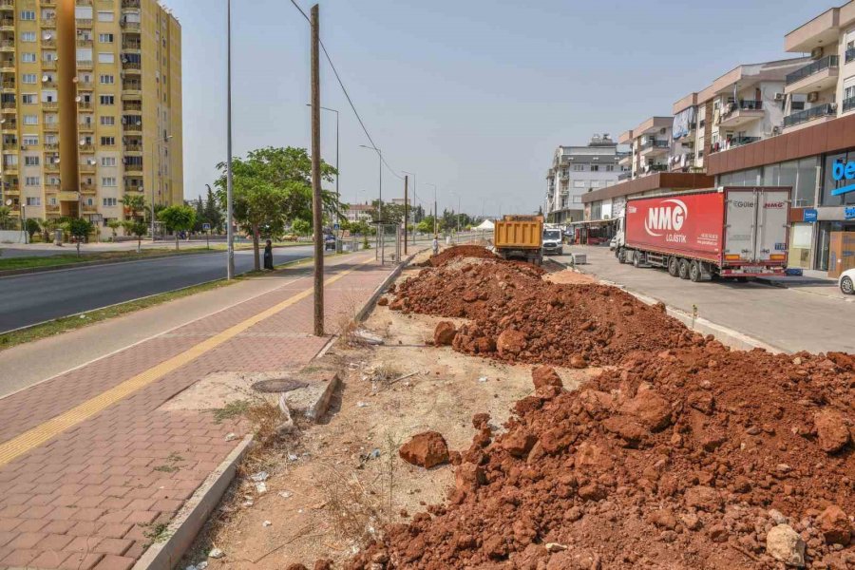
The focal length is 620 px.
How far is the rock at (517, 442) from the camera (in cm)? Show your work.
Edge pixels: (501, 442), (535, 442)
Physical size ≈ 31.3 cm
Size in pixels = 535 - 501 = 34 px
Distance from the camera = focal length · physical size / size in pixels = 620 · 31.3 / 34 = 570.8 cm
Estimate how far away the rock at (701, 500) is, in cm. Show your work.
Edge pixels: (684, 494), (722, 503)
Physical size ≈ 28.0 cm
Size in pixels = √((722 - 684)² + (503 - 494)²) = 39 px
Distance from the camera = focal length · physical size / size in pixels = 620 · 28.0 / 39 = 445.1 cm
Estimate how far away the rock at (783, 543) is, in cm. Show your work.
Edge pixels: (786, 523), (786, 565)
Physical size ≈ 25.7 cm
Size in pixels = 565 - 523 = 42 px
Distance from the camera = focal length · physical size / size in pixels = 620 · 25.7 / 42 = 379.4 cm
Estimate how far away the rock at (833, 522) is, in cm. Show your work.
Edge pixels: (833, 505), (833, 544)
Physical size ≈ 25.9 cm
Size in pixels = 544 - 505 = 39 px
Distance from the camera = focal length · physical size / size in pixels = 620 · 25.9 / 39 = 411.7 cm
